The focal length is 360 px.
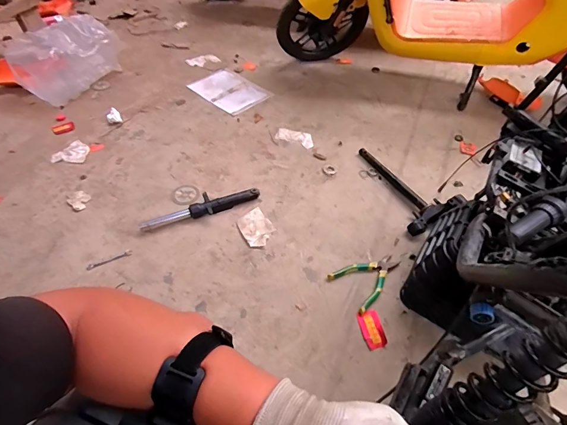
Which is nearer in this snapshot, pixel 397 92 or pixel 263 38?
pixel 397 92

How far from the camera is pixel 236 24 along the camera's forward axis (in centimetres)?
211.4

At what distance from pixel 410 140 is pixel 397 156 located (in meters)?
0.117

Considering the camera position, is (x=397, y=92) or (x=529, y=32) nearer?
(x=529, y=32)

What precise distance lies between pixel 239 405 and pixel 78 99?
155.7 cm

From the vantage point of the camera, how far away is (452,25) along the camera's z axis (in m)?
1.485

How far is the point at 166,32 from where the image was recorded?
6.556ft

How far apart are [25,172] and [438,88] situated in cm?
173.5

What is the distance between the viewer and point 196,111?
1475 mm

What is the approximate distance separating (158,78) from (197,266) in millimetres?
1085

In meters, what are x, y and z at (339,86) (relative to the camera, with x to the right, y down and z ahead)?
(0.266, -0.606, 1.724)

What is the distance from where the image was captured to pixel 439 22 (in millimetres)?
1507

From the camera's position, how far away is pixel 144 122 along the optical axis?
1.392m

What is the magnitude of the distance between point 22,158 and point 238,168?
29.92 inches

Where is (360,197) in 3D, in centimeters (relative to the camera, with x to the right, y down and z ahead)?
(25.1, -4.8, 118.4)

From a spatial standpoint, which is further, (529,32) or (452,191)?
(529,32)

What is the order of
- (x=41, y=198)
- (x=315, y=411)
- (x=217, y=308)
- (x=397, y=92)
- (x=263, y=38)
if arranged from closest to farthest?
(x=315, y=411), (x=217, y=308), (x=41, y=198), (x=397, y=92), (x=263, y=38)

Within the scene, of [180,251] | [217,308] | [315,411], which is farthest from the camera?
[180,251]

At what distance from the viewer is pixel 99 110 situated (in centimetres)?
141.2

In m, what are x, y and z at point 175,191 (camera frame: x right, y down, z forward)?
(-0.352, -0.067, 1.145)

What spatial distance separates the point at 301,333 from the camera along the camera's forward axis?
33.28 inches

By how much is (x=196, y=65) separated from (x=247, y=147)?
2.306 feet

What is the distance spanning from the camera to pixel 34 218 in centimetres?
104.2
